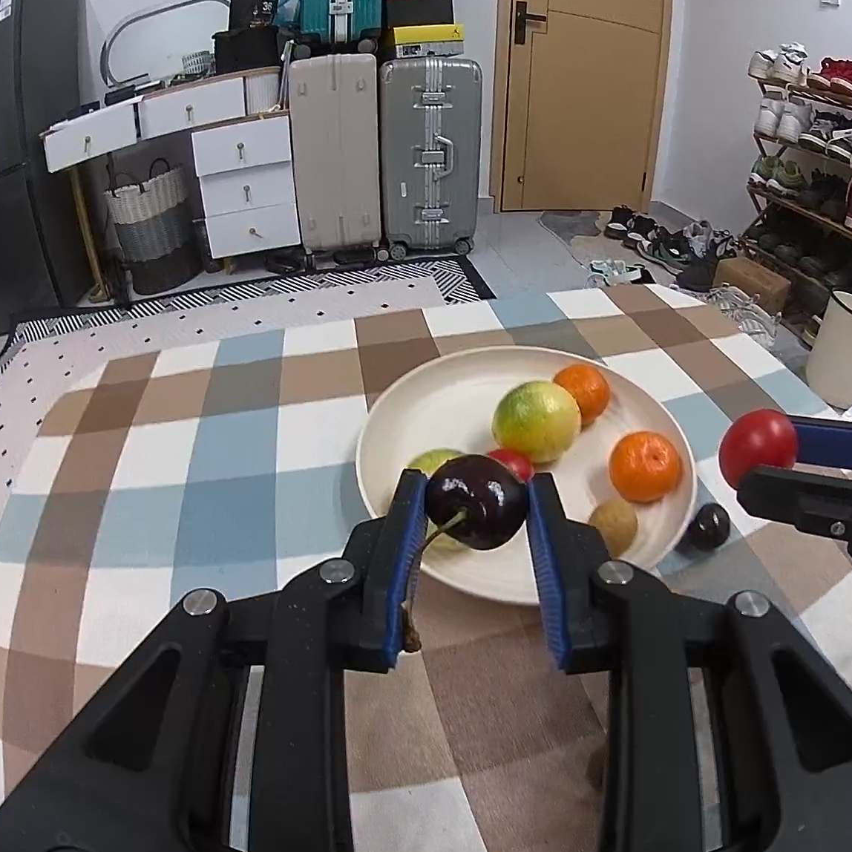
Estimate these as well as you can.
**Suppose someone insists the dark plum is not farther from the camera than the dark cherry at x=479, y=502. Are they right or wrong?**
wrong

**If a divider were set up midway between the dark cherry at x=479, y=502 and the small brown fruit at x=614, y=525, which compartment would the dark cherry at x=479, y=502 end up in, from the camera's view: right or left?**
left

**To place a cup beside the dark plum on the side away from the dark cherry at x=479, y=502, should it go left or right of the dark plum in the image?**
right

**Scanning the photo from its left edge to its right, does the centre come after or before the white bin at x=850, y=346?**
before

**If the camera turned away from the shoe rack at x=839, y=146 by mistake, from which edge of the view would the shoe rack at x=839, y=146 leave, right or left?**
right

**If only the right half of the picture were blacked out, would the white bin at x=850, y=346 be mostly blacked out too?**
yes

